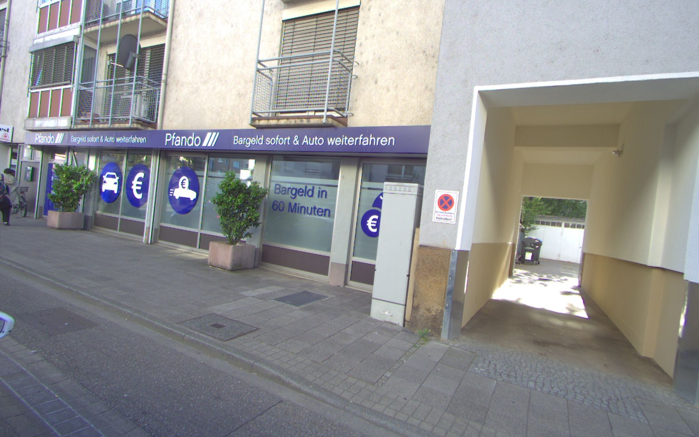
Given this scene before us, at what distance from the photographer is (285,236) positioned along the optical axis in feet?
26.9

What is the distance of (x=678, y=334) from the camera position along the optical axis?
4.20m

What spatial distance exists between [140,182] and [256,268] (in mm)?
4956

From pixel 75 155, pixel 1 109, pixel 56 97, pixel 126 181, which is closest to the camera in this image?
pixel 126 181

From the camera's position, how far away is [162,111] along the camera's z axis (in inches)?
379

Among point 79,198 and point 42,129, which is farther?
point 42,129

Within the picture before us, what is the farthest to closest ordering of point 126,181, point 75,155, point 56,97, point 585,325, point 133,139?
point 75,155 > point 56,97 > point 126,181 > point 133,139 > point 585,325

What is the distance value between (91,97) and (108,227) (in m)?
3.63

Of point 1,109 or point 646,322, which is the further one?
point 1,109

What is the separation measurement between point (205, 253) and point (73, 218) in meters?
5.12

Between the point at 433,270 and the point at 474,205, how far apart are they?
969mm

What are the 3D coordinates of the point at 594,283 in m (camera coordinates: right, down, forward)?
(6.85, 1.49, 10.13)

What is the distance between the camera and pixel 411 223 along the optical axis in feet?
16.0

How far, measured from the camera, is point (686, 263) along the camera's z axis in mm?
4052

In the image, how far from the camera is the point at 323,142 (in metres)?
6.65

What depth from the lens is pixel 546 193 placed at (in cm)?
1317

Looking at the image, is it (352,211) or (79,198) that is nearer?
(352,211)

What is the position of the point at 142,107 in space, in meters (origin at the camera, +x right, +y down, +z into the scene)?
(-5.55, -3.08, 9.57)

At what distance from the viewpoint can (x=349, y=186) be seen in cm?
689

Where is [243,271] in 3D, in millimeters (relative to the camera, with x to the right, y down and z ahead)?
(-2223, 854, 7442)

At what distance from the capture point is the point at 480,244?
5806 millimetres

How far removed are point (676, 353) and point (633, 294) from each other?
188cm

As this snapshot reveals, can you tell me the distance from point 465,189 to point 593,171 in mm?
10667
